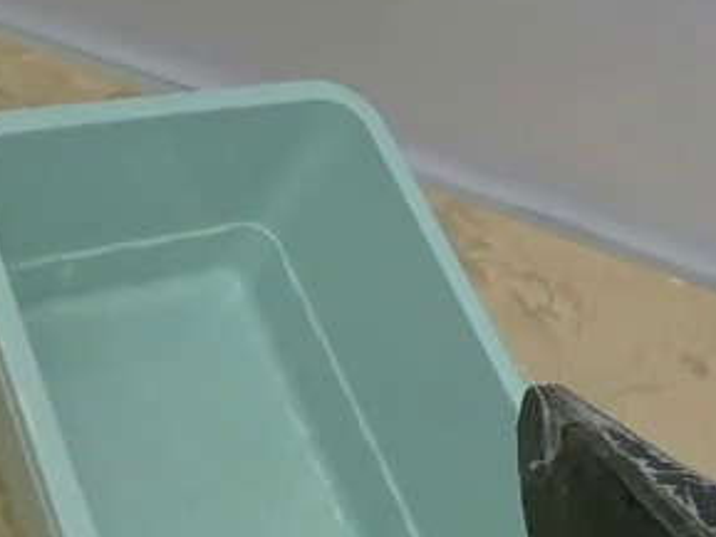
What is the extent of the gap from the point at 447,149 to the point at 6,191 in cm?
34.9

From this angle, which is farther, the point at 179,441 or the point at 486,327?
the point at 179,441

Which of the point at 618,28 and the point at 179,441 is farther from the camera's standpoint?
the point at 618,28

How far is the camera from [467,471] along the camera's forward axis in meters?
0.498

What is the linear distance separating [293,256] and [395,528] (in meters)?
0.152

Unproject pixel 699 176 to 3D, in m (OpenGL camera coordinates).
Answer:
(0.231, 0.063, -0.736)

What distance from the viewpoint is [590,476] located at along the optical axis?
118 mm

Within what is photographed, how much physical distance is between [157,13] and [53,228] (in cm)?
19.9

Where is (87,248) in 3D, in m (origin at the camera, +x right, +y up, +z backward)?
(-0.136, 0.010, -0.527)

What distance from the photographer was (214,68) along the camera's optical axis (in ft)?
2.203

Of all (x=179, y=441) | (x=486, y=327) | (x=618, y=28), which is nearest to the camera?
(x=486, y=327)

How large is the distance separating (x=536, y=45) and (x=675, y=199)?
0.592 ft

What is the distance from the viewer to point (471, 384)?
1.596 feet

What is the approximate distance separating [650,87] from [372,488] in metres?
0.308

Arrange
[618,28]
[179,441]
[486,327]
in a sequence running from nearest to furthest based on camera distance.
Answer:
[486,327] < [179,441] < [618,28]

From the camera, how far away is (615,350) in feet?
2.367

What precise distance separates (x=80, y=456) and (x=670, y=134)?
426 millimetres

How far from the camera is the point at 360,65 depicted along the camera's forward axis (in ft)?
2.181

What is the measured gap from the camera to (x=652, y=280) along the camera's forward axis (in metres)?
0.773

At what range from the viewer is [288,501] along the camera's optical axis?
21.84 inches

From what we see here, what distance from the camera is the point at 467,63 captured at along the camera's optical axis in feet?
2.160

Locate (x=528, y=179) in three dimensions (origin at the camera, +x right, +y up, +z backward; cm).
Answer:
(11.7, 6.2, -74.6)
